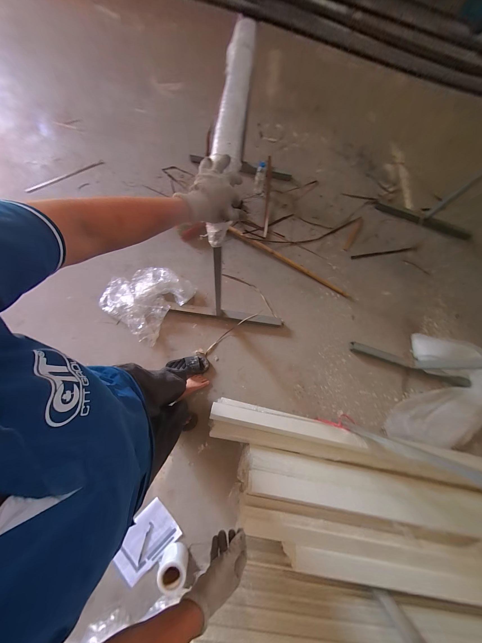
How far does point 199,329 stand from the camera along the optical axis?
4.270 ft

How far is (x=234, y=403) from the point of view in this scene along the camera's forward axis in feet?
3.611

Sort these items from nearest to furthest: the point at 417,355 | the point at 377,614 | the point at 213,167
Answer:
the point at 213,167 < the point at 377,614 < the point at 417,355

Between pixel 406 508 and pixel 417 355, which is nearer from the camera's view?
pixel 406 508

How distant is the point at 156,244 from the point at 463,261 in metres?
2.025

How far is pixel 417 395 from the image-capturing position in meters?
1.231

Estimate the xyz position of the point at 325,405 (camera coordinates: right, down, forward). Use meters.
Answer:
(0.489, 0.489, 1.218)

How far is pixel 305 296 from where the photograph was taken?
1.354 metres

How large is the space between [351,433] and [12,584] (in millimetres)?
1176

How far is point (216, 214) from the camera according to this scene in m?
0.421

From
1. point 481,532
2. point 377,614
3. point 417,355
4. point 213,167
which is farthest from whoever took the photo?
point 417,355

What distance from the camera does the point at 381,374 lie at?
127.6 cm

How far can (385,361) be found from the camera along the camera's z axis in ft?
4.112

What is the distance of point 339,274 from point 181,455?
1443 mm

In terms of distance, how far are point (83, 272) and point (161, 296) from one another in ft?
1.767

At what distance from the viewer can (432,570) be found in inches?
30.58

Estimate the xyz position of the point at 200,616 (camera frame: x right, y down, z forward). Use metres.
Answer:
(-0.064, 0.463, 0.329)

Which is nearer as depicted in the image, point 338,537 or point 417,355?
point 338,537

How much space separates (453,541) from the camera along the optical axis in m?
0.818

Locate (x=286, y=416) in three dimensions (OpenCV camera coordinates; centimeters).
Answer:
(22.9, 48.4, 106.3)

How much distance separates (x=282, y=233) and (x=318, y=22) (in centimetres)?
90.2

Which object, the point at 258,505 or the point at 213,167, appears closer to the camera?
the point at 213,167

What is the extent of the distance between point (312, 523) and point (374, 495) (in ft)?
1.030
